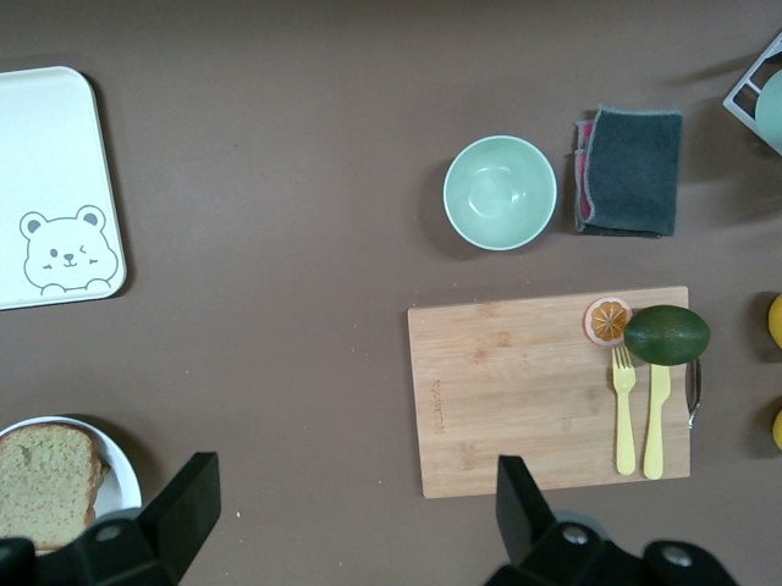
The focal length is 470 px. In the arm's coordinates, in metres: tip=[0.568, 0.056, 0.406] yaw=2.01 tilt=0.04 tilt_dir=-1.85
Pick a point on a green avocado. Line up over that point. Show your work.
Green avocado: pixel (664, 335)
Spot straight below the gripper: (392, 314)
Offset right in the picture ≈ 0.289 m
Offset up in the picture ≈ -0.017 m
Picture right, in the arm's axes = (cos(yaw), sin(yaw)) = (cos(2.01), sin(2.01)) = (-0.425, 0.905)
Picture up, in the arm's axes = (-sin(yaw), cos(yaw)) = (-0.905, -0.425)
Move = offset right * picture right + offset up * picture up = 0.289 * (-0.425, 0.905) + (-0.017) * (-0.905, -0.425) = (-0.107, 0.269) m
Goal = tip + move = (0.568, 0.056) + (-0.107, 0.269) = (0.461, 0.325) m
Length of the move = sqrt((-0.107)^2 + 0.269^2) = 0.289 m
Lined up already (within 0.02 m)? 0.289 >= 0.02, so no
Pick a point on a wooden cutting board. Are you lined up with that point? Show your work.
Wooden cutting board: pixel (511, 379)
Spot straight below the gripper: (392, 314)
Offset right in the picture ≈ 0.141 m
Offset up in the picture ≈ -0.078 m
Picture right, in the arm's axes = (cos(yaw), sin(yaw)) = (cos(2.01), sin(2.01)) = (-0.425, 0.905)
Picture up, in the arm's axes = (-sin(yaw), cos(yaw)) = (-0.905, -0.425)
Move = offset right * picture right + offset up * picture up = 0.141 * (-0.425, 0.905) + (-0.078) * (-0.905, -0.425) = (0.011, 0.161) m
Goal = tip + move = (0.568, 0.056) + (0.011, 0.161) = (0.579, 0.217) m
Length of the move = sqrt(0.011^2 + 0.161^2) = 0.161 m
Lined up (within 0.02 m)? 0.161 >= 0.02, so no
